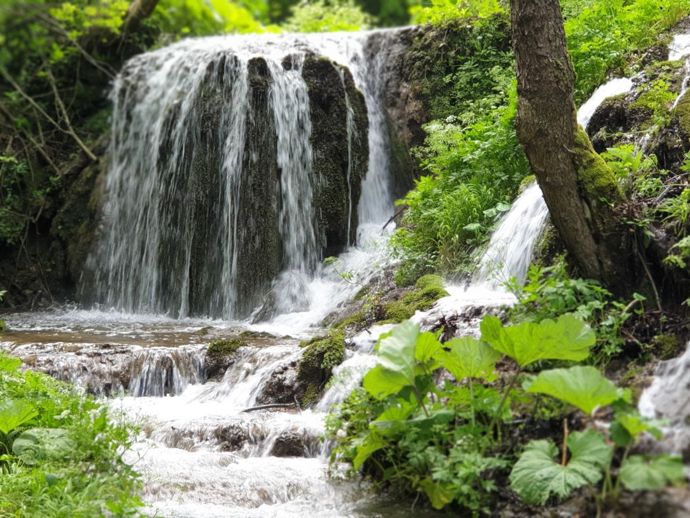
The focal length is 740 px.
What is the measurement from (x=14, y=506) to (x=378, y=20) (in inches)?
866

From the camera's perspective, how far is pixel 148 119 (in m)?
12.2

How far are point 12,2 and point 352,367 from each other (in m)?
3.91

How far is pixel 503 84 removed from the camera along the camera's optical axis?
957 cm

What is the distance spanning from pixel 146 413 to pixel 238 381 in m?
0.87

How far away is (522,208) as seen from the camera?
7.00m

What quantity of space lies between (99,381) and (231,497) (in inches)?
112

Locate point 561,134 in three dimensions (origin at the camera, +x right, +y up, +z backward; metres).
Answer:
(1.49, 0.86, -5.20)

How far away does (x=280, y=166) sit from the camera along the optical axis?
36.4 ft

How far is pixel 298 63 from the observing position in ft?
37.7

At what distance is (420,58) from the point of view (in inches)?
454

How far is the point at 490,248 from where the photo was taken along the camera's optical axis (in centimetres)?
696

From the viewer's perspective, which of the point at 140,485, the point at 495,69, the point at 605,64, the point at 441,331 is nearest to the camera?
the point at 140,485

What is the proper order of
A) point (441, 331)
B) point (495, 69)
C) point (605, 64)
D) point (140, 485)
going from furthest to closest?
point (495, 69) > point (605, 64) > point (441, 331) > point (140, 485)

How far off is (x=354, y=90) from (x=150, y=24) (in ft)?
17.4

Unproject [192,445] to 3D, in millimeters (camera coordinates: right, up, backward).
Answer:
(-1146, -1402, -5538)

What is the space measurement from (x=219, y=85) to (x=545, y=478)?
9186 millimetres

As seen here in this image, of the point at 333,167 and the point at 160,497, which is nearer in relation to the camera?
the point at 160,497

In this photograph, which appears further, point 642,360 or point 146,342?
point 146,342

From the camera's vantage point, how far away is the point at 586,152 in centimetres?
529

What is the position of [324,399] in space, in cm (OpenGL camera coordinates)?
(-17, -111, -589)

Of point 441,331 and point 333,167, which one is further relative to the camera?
point 333,167

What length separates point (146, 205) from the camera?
461 inches
